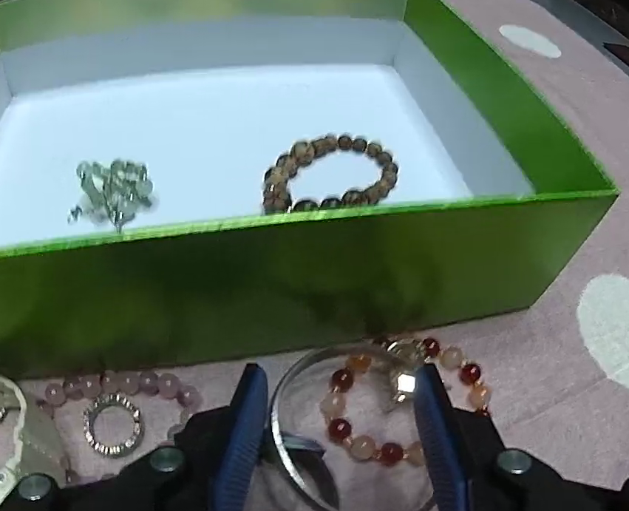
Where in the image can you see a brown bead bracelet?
(330, 171)

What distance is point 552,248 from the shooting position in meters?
0.147

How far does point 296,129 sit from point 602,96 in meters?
0.305

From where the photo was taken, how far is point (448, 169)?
0.778ft

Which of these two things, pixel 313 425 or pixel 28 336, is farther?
pixel 313 425

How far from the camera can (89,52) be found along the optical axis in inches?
9.47

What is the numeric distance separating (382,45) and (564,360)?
0.230 m

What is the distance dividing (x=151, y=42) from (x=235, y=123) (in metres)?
0.082

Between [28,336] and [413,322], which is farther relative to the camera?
[413,322]

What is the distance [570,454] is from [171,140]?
24.2 centimetres

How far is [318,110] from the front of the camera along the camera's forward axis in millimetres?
259

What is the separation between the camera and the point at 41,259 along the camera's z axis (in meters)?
0.096

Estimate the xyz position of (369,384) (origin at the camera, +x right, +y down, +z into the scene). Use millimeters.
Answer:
(20, 47, 161)

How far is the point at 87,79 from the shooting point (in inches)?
10.02

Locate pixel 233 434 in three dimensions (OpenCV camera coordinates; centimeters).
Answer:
(-1.7, 3.7, 8.8)

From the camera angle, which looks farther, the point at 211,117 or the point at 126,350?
the point at 211,117

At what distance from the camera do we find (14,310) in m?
0.110

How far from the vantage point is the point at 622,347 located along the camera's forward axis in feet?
0.588

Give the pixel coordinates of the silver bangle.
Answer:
[350,444]

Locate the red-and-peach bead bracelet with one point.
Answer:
(398, 411)
